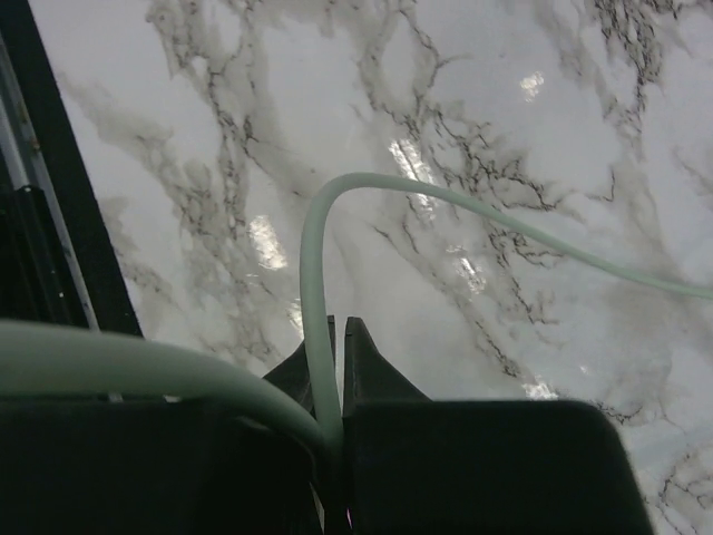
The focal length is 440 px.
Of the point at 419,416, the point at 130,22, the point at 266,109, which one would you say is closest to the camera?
the point at 419,416

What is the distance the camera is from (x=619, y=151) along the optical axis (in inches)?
8.28

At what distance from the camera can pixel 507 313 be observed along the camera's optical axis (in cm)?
21.0

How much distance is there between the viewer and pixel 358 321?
138 mm

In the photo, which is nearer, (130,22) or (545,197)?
(545,197)

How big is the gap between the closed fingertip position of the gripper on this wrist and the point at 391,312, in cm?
7.5

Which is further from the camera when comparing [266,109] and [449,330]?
[266,109]

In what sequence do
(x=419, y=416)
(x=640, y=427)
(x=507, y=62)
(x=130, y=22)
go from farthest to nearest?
(x=130, y=22) > (x=507, y=62) > (x=640, y=427) > (x=419, y=416)

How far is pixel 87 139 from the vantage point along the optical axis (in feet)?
0.867

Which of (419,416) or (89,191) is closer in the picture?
(419,416)

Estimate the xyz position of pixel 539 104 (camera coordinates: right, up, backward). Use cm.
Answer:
(9.1, 8.4, -22.0)

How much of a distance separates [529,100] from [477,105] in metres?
0.026

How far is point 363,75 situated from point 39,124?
0.697ft

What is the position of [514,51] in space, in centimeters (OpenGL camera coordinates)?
(8.0, 11.3, -22.5)

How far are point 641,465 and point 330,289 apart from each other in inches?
6.47

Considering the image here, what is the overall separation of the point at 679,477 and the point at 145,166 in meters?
0.313

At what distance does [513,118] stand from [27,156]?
29.6cm

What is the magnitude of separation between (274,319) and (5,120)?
0.743 ft

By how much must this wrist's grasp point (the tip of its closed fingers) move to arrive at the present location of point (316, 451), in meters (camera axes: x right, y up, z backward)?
(-0.001, -0.010, 0.078)

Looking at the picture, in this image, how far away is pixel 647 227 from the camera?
204 mm

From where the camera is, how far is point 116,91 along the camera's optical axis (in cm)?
26.5

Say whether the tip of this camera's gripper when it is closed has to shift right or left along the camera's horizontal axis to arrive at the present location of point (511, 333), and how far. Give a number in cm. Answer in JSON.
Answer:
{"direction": "right", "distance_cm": 7.9}

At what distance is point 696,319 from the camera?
19.6 centimetres

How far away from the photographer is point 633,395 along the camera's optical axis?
0.197m

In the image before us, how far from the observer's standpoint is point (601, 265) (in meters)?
0.206

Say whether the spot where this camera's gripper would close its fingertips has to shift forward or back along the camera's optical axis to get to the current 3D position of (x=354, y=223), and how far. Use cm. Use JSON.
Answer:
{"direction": "forward", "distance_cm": 8.0}

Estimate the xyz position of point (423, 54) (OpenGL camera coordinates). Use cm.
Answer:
(3.5, 11.6, -23.4)
